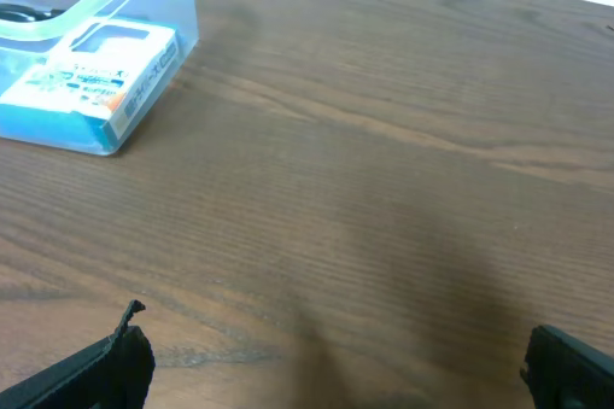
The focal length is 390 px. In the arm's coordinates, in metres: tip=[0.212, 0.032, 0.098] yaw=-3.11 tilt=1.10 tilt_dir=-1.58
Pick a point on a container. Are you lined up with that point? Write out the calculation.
Container: at (66, 66)
Going straight down, the gripper lands: below the picture
Error right in the picture ≈ -0.192 m
Error up in the picture ≈ 0.226 m
Picture right, in the arm's axes = (cos(yaw), sin(yaw)) = (cos(-3.11), sin(-3.11)) = (-1.000, -0.032)
Picture up, in the arm's axes = (-sin(yaw), cos(yaw)) = (0.032, -1.000)
Move = error right · picture right + error up · picture up = -0.192 · (-1.000, -0.032) + 0.226 · (0.032, -1.000) = (0.199, -0.220) m
Goal = tip + move = (0.212, 0.032) + (0.199, -0.220) = (0.411, -0.188) m
Length of the move = √(0.199² + (-0.220)²) = 0.297 m
Lined up (within 0.02 m)? 0.297 ≥ 0.02, so no
